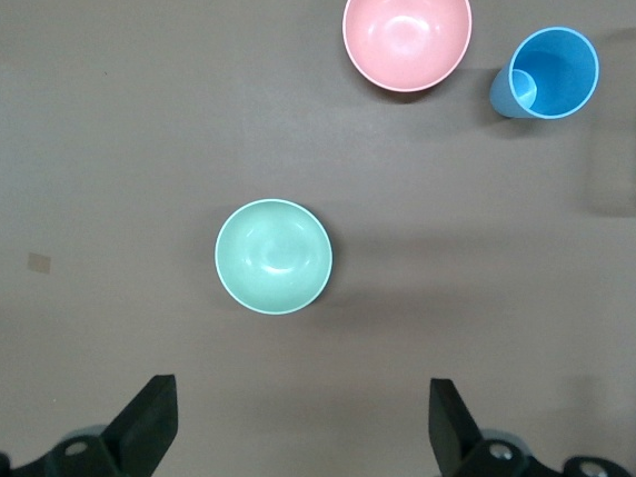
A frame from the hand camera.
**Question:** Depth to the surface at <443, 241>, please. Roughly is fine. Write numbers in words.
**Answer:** fifty-three centimetres

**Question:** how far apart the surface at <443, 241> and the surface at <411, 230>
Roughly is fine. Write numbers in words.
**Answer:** four centimetres

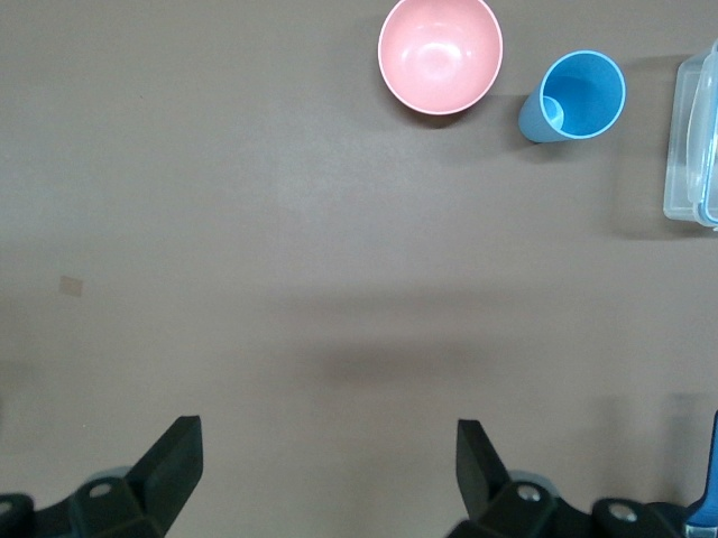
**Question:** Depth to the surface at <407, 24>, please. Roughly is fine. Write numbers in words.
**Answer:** forty-nine centimetres

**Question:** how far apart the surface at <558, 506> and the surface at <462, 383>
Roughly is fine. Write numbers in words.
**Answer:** forty-eight centimetres

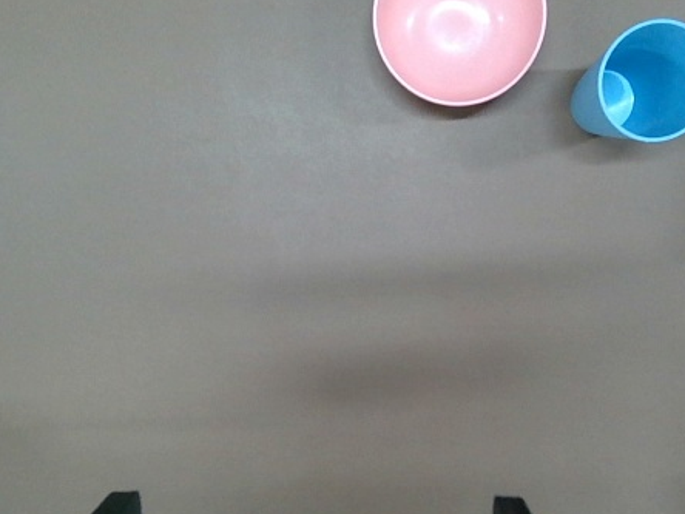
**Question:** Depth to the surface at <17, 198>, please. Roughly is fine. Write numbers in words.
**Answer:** fifty-six centimetres

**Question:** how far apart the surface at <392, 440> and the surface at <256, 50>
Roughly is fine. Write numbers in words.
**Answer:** thirty-eight centimetres

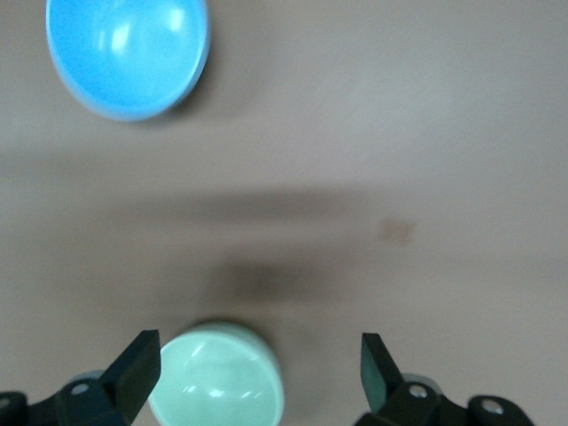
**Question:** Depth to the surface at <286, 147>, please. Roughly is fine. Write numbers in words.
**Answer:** thirty-three centimetres

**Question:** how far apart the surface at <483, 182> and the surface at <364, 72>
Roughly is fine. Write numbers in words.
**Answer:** fifteen centimetres

